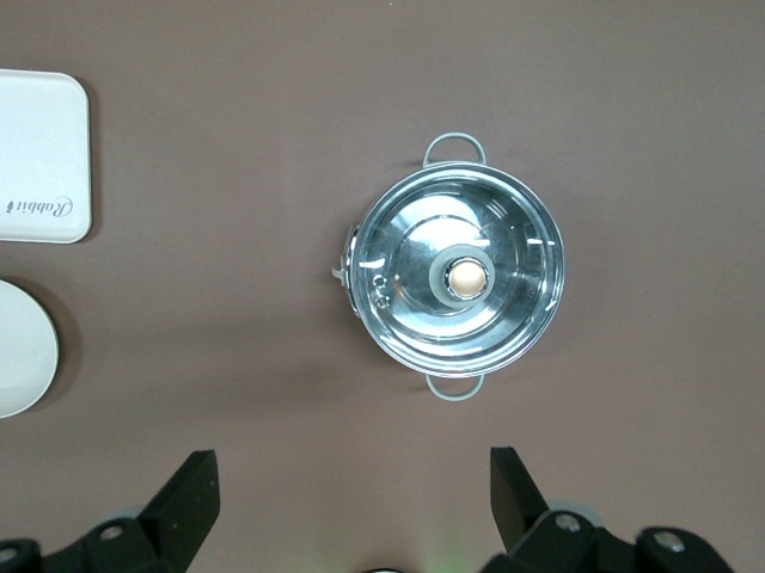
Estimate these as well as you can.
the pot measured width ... 0.243 m
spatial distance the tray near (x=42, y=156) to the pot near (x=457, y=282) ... 0.574 m
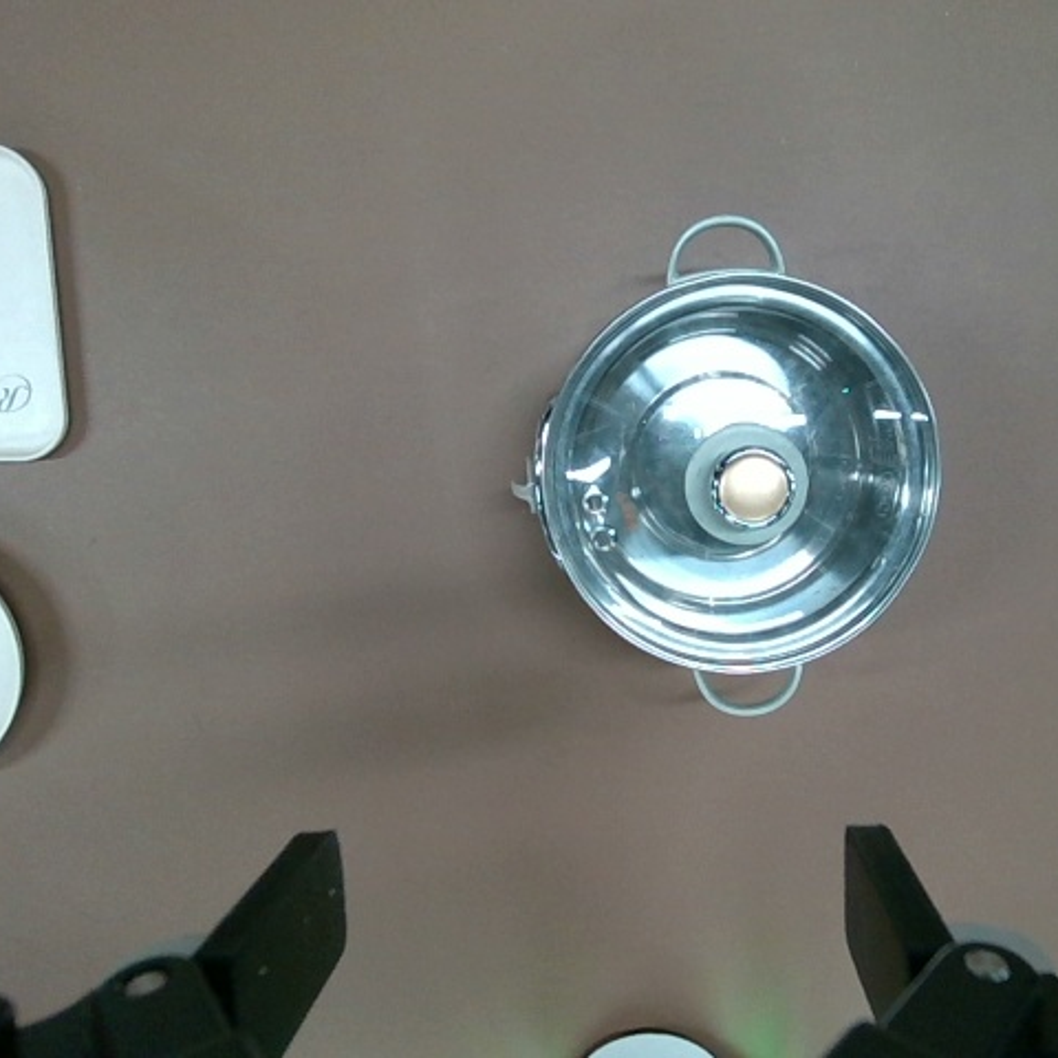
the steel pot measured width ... 0.245 m
